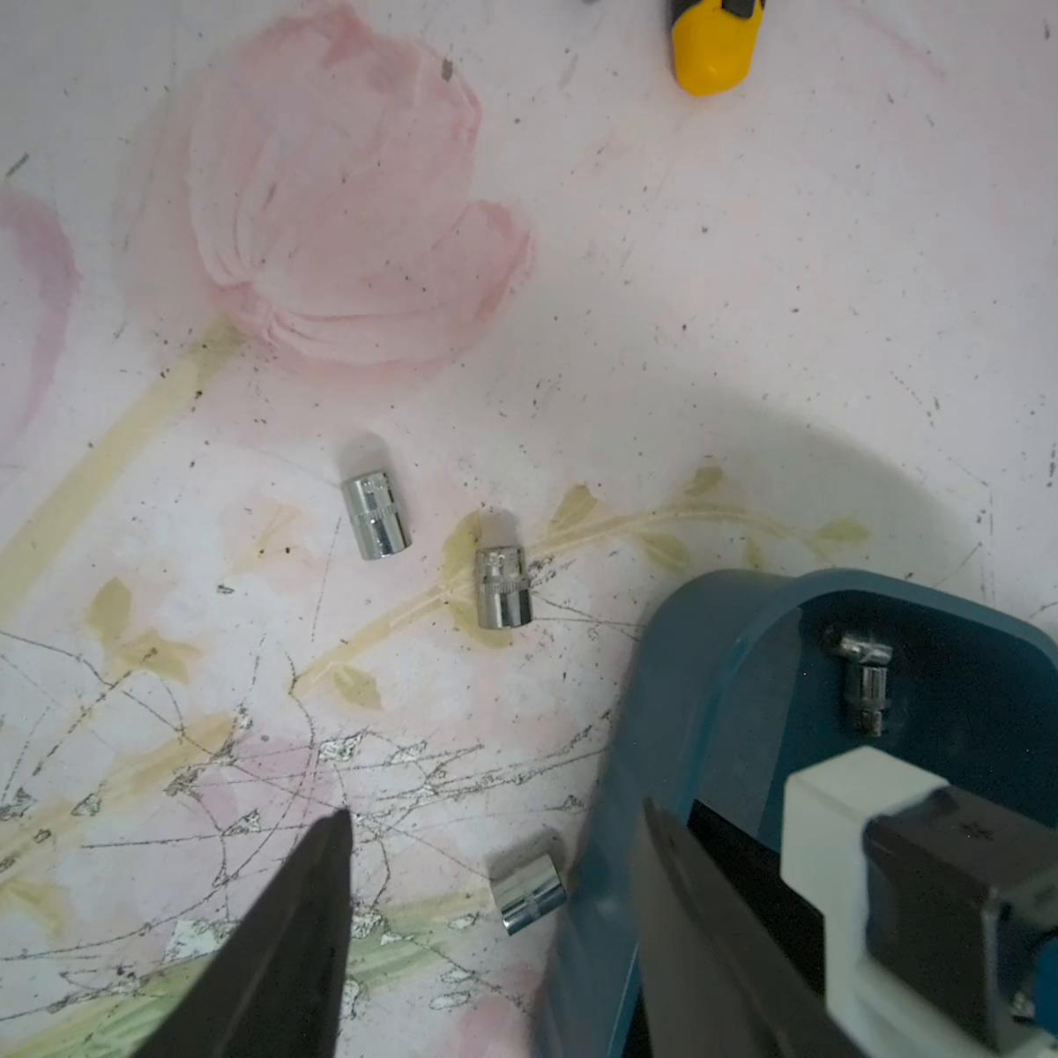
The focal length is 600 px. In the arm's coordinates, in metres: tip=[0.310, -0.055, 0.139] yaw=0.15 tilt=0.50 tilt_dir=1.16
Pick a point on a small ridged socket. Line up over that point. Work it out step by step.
Small ridged socket: pixel (368, 497)
Spot straight below the gripper: (400, 646)
Gap right in the picture: about -0.012 m
Gap up in the picture: about 0.050 m
Picture right, in the arm's axes = (cos(yaw), sin(yaw)) = (cos(0.15), sin(0.15)) = (0.989, 0.149)
Picture up, in the arm's axes = (-sin(yaw), cos(yaw)) = (-0.149, 0.989)
Move = gap right * picture right + gap up * picture up = -0.012 * (0.989, 0.149) + 0.050 * (-0.149, 0.989) = (-0.019, 0.048) m
Goal = tip + move = (0.310, -0.055) + (-0.019, 0.048) = (0.291, -0.007) m
Distance to move = sqrt((-0.019)^2 + 0.048^2) = 0.052 m
Lined up before moving (within 0.02 m)? 0.052 >= 0.02, so no
